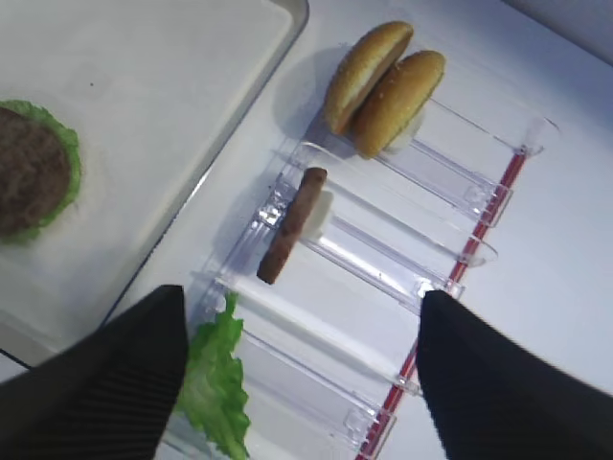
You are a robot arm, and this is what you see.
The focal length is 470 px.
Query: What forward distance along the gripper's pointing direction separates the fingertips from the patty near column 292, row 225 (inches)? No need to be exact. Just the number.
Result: 7
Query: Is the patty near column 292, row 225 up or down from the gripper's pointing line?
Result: down
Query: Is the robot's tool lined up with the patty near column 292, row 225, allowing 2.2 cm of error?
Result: no
